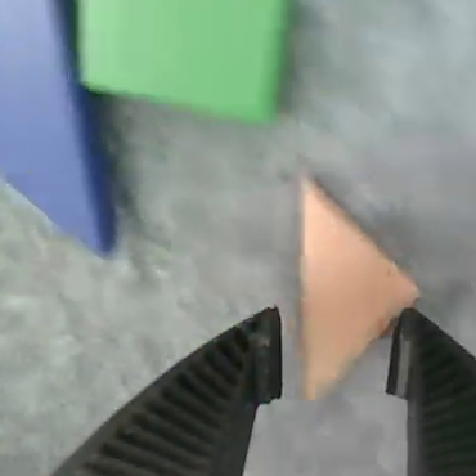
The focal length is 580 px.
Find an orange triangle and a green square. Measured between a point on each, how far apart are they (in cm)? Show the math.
Orange triangle: at (354, 287), depth ~ 12.3 cm
Green square: at (184, 4), depth ~ 9.9 cm
Offset in the image plane ~ 5.9 cm
Depth offset = 12.3 - 9.9 = 2.4 cm
Total distance = sqrt(offset in the image plane**2 + depth offset**2) = sqrt(5.9**2 + 2.4**2) = 6.4 cm
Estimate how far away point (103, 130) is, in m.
0.119
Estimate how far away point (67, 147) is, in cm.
11.1
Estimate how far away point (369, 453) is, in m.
0.154
